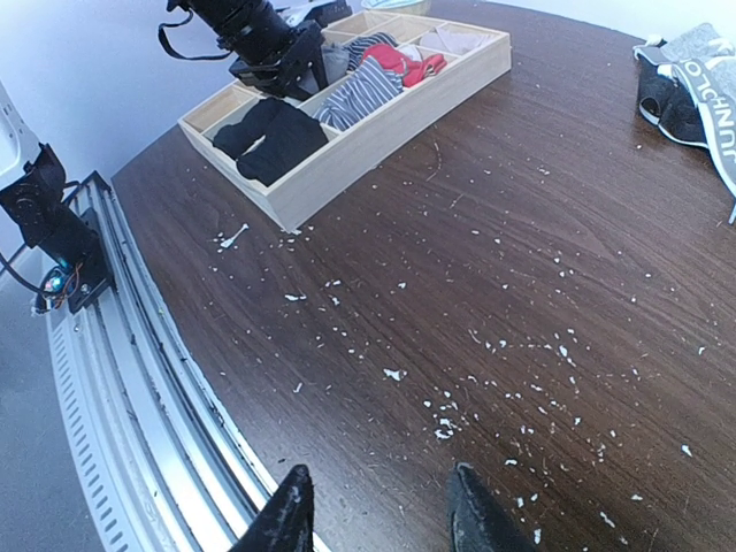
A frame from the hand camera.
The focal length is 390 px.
What is the range offset of pixel [146, 196] behind pixel [639, 127]? Report lengths in meters.
0.133
For this image, determine the depth of pixel [216, 470]. Report lengths in meters.
0.229
Which is nearest the camera out of pixel [304, 374] and pixel [657, 476]?
pixel [657, 476]
What's the camera's distance to pixel [229, 209]? Report lengths in meters.
0.380
Please report the distance between the lens and pixel [648, 146]. Report lengths in meters.
0.299
